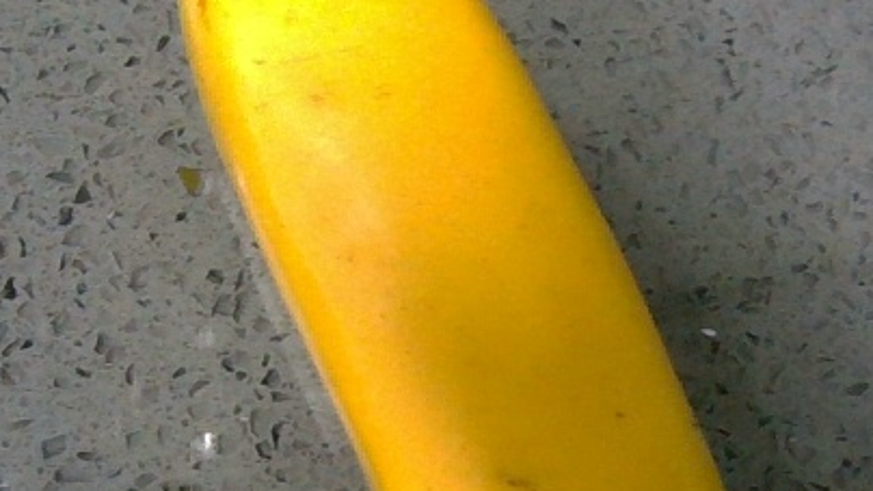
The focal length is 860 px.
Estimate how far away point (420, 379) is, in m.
0.079
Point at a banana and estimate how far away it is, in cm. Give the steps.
Position in the image: (465, 377)
Edge pixels: (327, 385), (633, 276)
Apparent span = √((633 − 327)² + (385 − 276)²) = 325 px
Real span ≈ 3.2 cm
Distance = focal length × real span ÷ apparent span = 860 × 3.2 ÷ 325 = 8.5 cm
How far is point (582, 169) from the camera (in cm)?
12.0
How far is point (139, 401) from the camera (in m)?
0.105
